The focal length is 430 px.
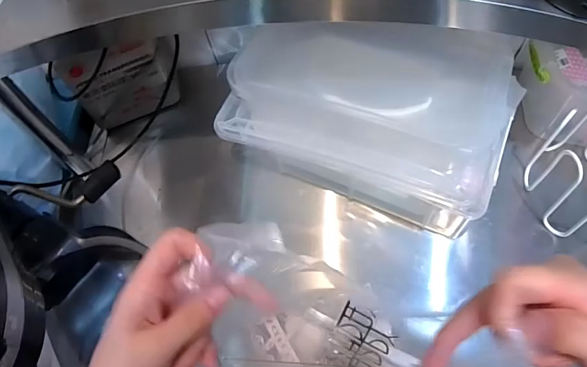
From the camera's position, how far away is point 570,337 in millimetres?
151

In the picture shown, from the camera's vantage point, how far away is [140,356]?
0.698 feet

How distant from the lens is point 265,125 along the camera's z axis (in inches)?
21.39

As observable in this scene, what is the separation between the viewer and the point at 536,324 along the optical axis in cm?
16.0

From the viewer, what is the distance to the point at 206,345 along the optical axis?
0.823ft

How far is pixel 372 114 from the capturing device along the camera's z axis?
0.517 m

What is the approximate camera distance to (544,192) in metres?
0.585
